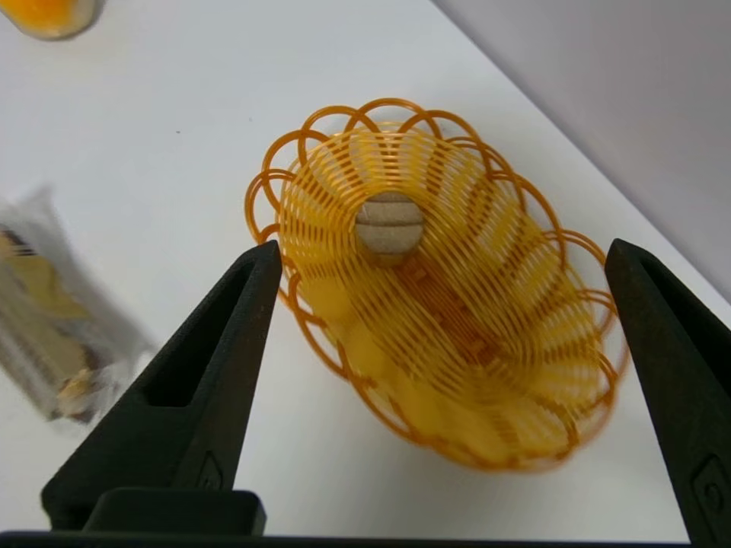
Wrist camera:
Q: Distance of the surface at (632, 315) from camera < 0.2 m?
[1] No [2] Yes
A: 2
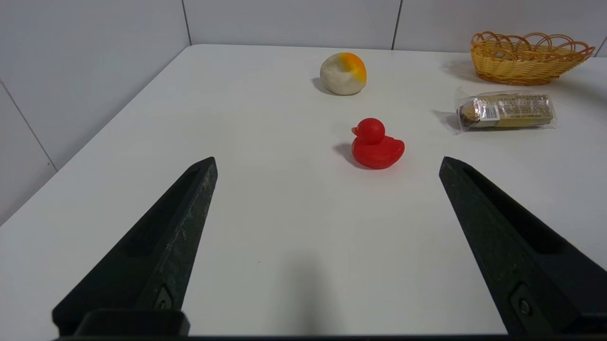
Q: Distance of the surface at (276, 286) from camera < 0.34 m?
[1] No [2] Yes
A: 2
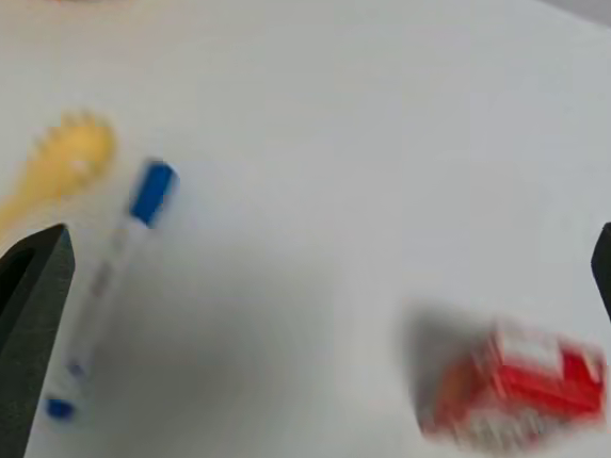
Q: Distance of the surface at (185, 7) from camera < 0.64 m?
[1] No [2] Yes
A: 2
